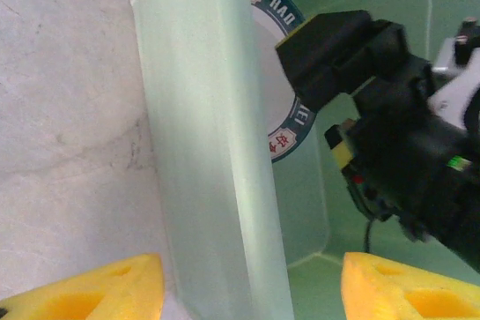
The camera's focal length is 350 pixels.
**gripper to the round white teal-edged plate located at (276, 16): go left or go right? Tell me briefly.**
Right!

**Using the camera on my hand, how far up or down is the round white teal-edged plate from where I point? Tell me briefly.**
A correction of 32 millimeters up.

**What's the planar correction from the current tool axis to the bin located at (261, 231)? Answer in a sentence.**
You'd move 4 millimeters right and 22 millimeters down.

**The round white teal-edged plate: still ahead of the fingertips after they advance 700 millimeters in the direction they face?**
no

